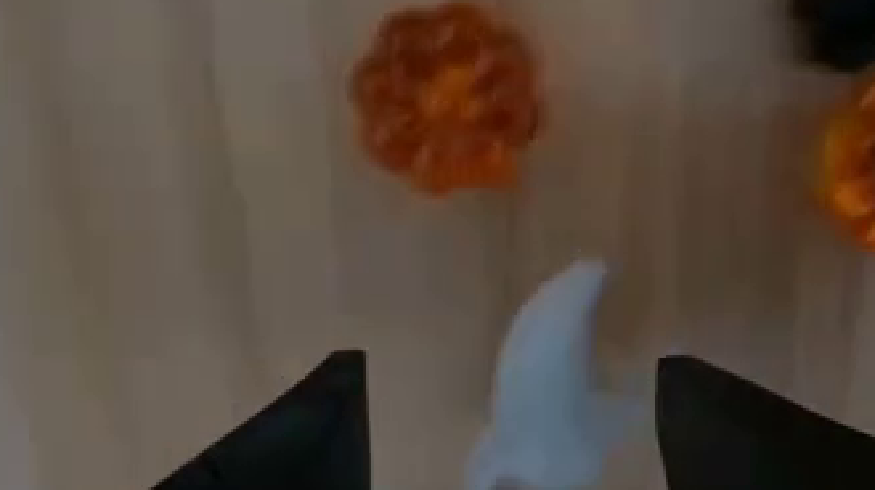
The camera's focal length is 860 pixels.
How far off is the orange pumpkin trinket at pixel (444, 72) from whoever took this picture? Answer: The depth is 10.1 cm.
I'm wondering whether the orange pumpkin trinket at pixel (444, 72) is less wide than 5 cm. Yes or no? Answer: Yes.
